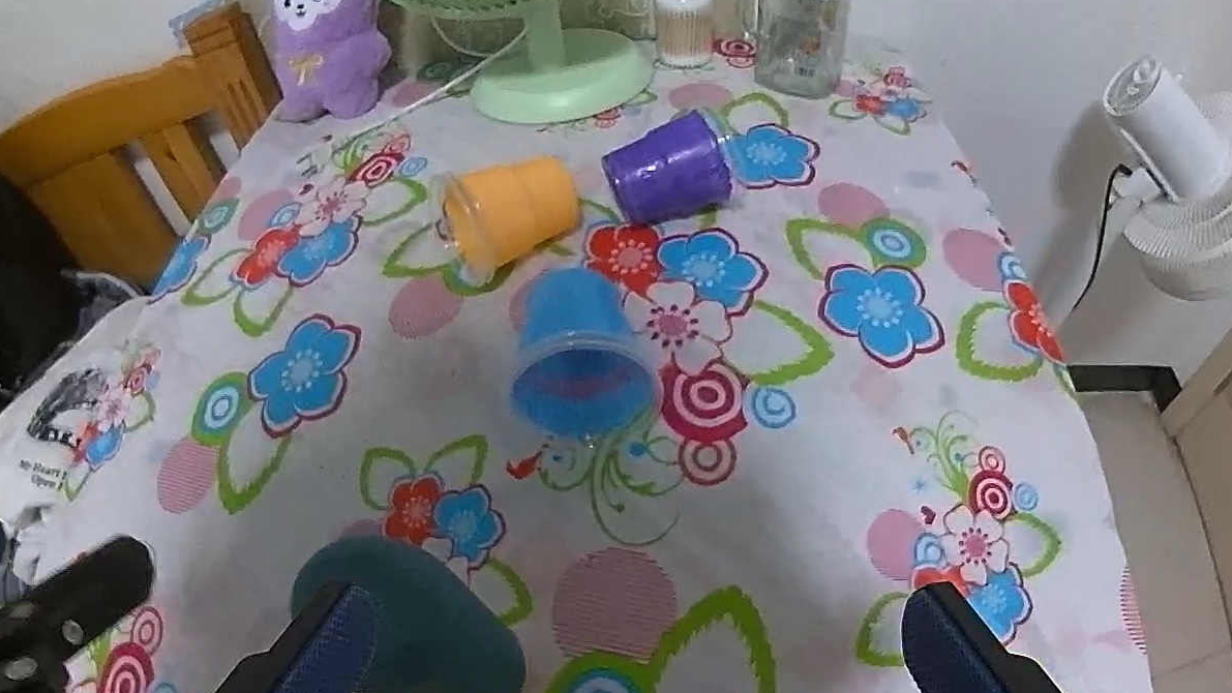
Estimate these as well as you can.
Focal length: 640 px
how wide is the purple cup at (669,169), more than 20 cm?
no
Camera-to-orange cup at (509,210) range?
36.9 cm
